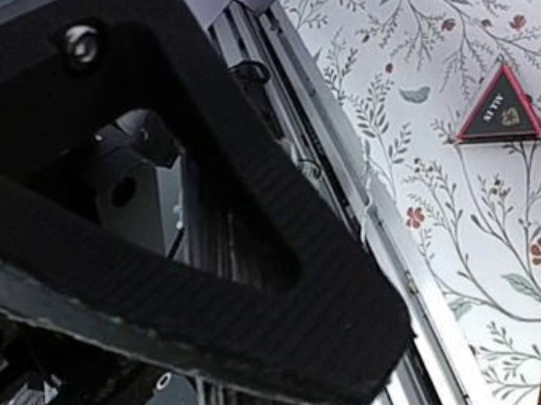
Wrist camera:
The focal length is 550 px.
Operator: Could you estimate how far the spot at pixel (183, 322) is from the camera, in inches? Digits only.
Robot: 2.5
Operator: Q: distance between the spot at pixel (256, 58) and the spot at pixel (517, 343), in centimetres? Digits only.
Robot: 36.6
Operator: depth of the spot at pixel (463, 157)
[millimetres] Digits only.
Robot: 331
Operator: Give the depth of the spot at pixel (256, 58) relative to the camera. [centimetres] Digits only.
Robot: 52.4
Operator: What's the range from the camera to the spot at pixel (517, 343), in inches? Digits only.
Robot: 10.6
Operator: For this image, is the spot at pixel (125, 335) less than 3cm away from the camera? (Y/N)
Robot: N
